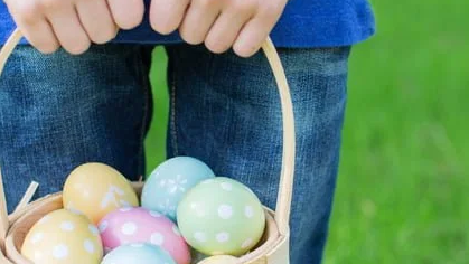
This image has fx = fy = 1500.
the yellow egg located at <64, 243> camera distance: 84.6 cm
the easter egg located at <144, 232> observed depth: 89.1 cm
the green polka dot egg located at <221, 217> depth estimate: 87.3 cm
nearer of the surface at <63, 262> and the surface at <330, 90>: the surface at <63, 262>
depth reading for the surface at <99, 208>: 92.3 cm
